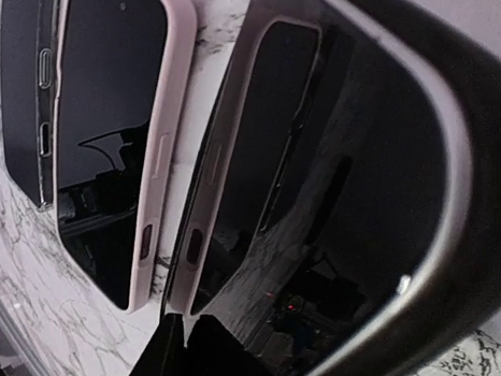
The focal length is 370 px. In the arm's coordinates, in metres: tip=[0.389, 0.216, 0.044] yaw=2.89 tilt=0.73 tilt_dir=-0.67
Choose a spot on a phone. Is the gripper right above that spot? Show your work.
Phone: pixel (128, 31)
Spot straight below the gripper: (263, 298)
Gap right in the picture ≈ -0.055 m
Gap up in the picture ≈ 0.084 m
Picture right, in the arm's axes = (cos(yaw), sin(yaw)) = (cos(2.89), sin(2.89)) = (-0.969, 0.249)
Picture up, in the arm's axes = (-sin(yaw), cos(yaw)) = (-0.249, -0.969)
Move = gap right · picture right + gap up · picture up = -0.055 · (-0.969, 0.249) + 0.084 · (-0.249, -0.969) = (0.032, -0.095) m
Goal = tip + move = (0.389, 0.216) + (0.032, -0.095) = (0.421, 0.121) m
Length of the move = √(0.032² + (-0.095)²) = 0.100 m
Lined up (within 0.02 m)? 0.100 ≥ 0.02, so no
